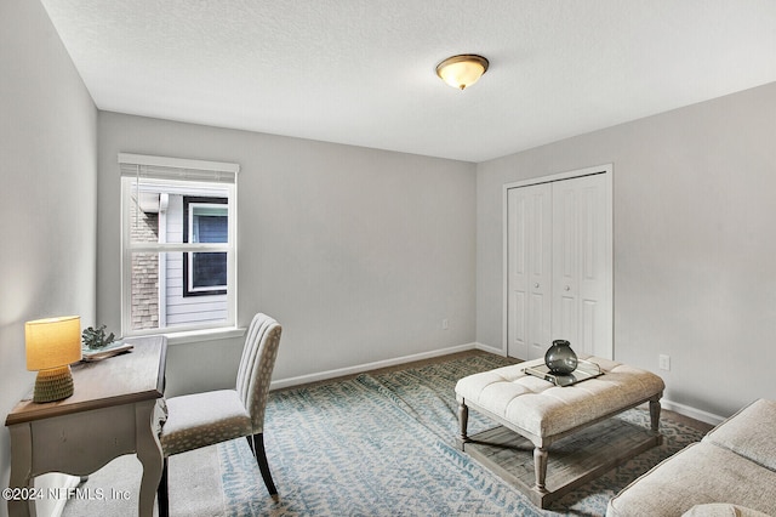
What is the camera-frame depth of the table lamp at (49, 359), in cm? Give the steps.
Edges: (52, 317), (55, 402)
Real size across the line of sight ≈ 32.0 cm
Size in the image = √((55 - 52)² + (402 - 317)²) = 85 px
Focal length ≈ 380 px
Distance = focal length · real size / size in the image = 380 · 32.0 / 85 = 143.1 cm
